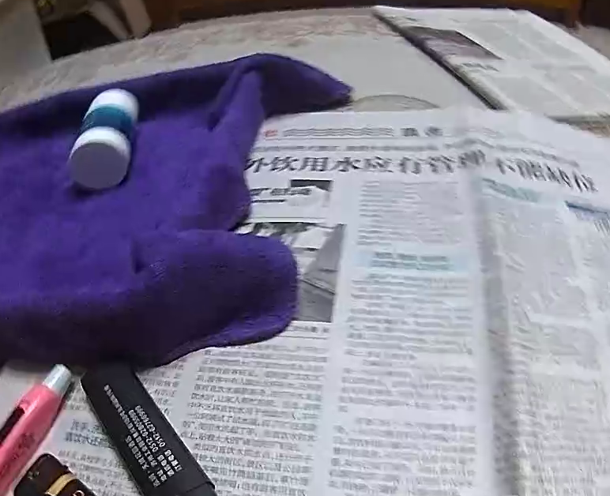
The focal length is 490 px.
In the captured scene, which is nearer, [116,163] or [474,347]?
[474,347]

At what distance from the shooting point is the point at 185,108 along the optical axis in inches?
12.69

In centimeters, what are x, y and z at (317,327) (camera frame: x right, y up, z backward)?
(0.5, -3.1, -19.0)

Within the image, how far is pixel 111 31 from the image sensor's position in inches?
76.55

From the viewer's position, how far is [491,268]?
0.664 feet

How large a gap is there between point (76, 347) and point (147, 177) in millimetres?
131

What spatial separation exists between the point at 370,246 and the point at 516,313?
0.233 ft

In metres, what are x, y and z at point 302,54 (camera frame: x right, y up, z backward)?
(0.000, 0.172, -0.407)

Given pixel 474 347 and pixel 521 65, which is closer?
pixel 474 347

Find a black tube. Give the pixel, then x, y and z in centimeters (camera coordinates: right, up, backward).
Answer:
(152,454), at (-5.0, -6.6, -14.4)

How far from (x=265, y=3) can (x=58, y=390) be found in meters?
2.06

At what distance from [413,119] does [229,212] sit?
0.472 feet

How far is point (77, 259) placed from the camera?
0.761 ft

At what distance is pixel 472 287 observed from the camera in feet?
0.64

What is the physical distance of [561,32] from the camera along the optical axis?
17.54 inches

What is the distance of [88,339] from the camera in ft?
0.56

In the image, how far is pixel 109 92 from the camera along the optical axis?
30.3cm

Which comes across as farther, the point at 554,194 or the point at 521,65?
the point at 521,65
